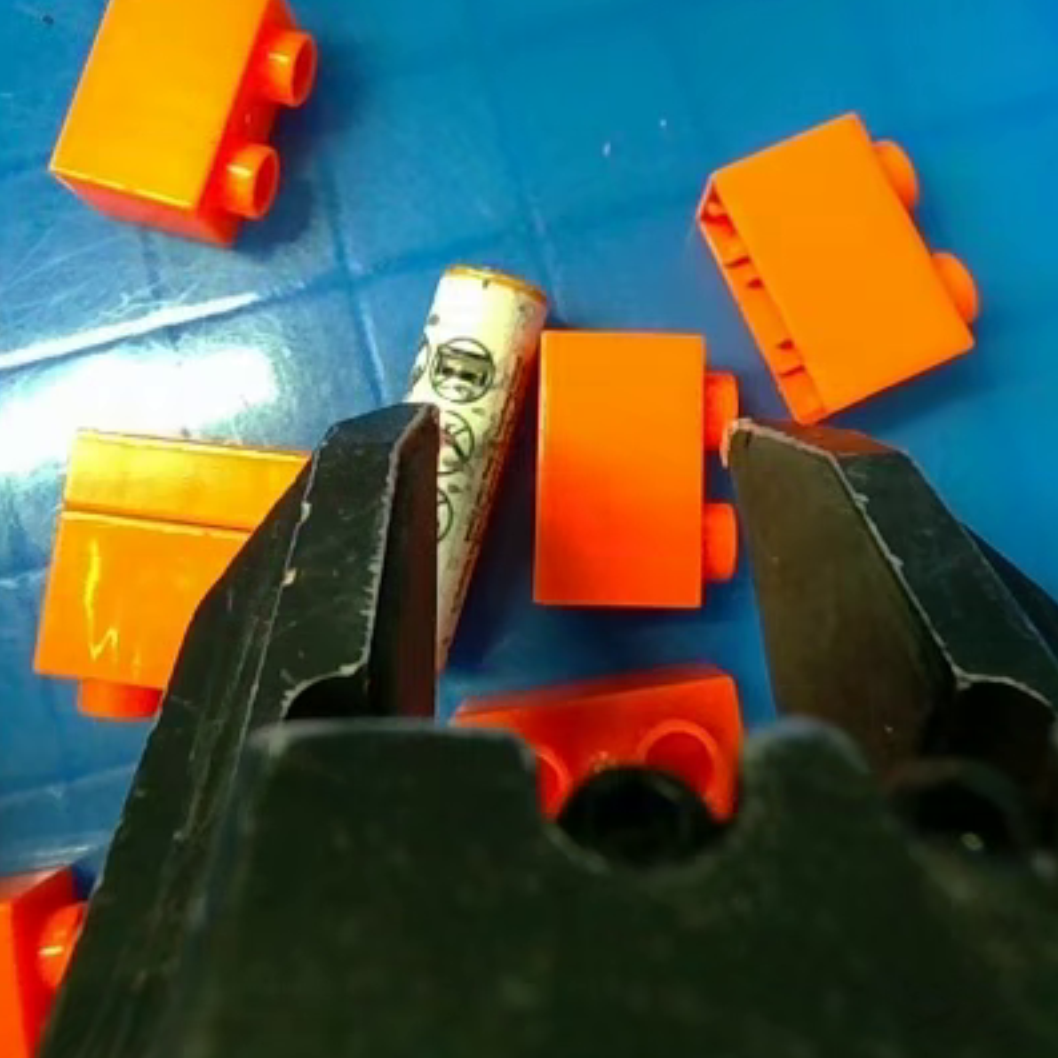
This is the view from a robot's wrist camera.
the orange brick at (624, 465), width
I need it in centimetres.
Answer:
My estimate is 1.8 cm.
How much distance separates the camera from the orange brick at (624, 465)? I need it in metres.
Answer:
Approximately 0.114 m.
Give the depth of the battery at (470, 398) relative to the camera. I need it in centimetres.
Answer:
11.6 cm or so.
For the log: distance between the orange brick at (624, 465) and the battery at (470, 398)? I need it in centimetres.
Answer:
They're about 1.8 cm apart.
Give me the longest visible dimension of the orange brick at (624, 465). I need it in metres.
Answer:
Looks like 0.030 m.
